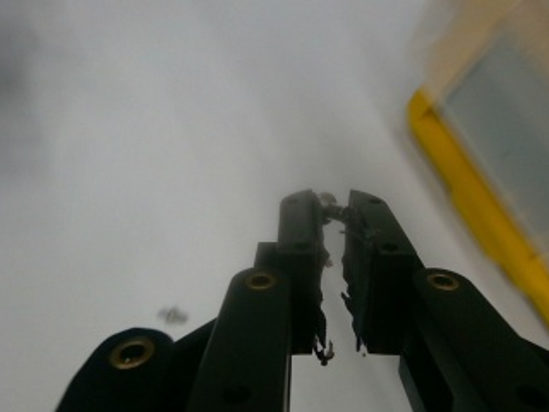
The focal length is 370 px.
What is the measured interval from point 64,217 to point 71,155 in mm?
47

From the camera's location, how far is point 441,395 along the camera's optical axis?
61 mm

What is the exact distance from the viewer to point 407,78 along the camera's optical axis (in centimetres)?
31.5

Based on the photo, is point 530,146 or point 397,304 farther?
point 530,146

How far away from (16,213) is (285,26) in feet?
0.84

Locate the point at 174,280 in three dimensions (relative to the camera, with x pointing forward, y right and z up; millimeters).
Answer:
(248, -66, -49)

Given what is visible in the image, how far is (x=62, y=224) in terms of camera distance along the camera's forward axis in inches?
10.13

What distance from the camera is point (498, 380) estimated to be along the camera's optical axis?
1.87 inches

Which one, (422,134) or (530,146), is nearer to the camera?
(530,146)

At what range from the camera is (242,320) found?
62 mm

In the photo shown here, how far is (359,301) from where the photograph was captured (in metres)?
0.08

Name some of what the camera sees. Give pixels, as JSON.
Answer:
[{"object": "small silvery screw", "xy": [326, 203]}]

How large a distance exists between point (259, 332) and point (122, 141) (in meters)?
0.26

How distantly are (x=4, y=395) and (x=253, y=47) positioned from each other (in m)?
0.30

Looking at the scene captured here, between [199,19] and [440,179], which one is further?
[199,19]

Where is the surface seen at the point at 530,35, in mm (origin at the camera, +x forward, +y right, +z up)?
(178, 128, 85)

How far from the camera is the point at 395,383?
0.23 meters

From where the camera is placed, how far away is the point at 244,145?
0.28 meters
